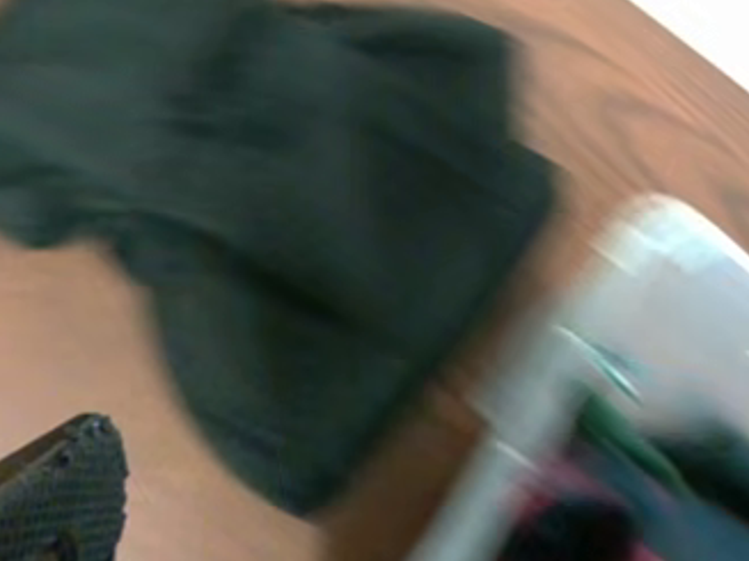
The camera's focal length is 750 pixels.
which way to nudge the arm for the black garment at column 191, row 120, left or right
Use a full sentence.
To bring the tool in line with the black garment at column 191, row 120, nudge it left.
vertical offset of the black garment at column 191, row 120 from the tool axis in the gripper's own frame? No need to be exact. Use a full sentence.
The gripper's vertical error to the black garment at column 191, row 120, expressed in its own frame, is 5 centimeters down.
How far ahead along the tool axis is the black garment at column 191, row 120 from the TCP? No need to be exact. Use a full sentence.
The black garment at column 191, row 120 lies ahead of the gripper tips, along the gripper axis, by 25 centimeters.
